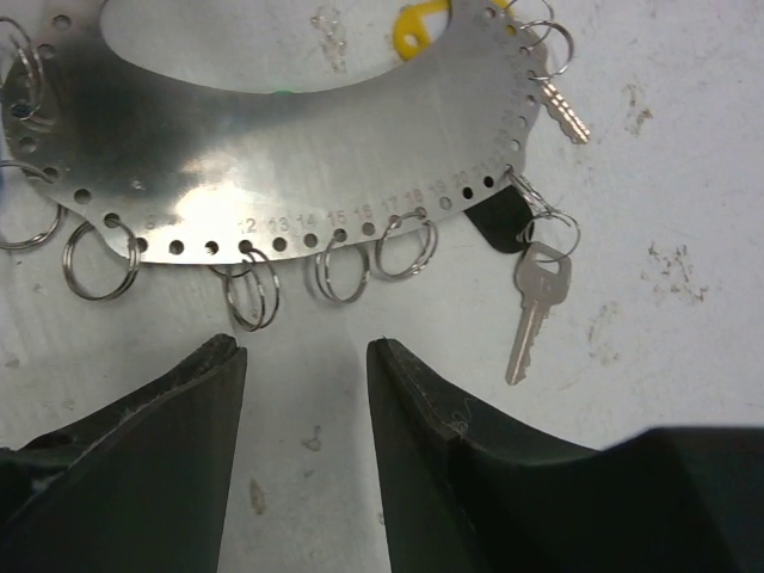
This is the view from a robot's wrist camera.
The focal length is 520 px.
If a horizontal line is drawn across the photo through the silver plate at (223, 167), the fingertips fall below it.
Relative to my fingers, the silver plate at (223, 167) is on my left.
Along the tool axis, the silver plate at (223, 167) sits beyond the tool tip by 4.5 cm.
